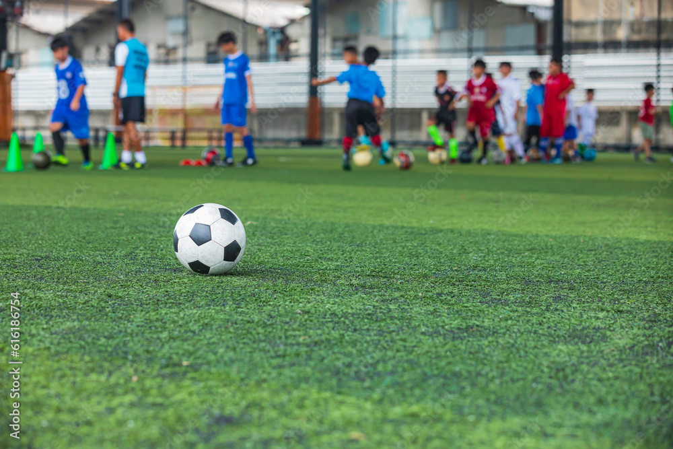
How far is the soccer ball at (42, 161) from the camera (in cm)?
1108.6
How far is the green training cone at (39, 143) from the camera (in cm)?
1088.3
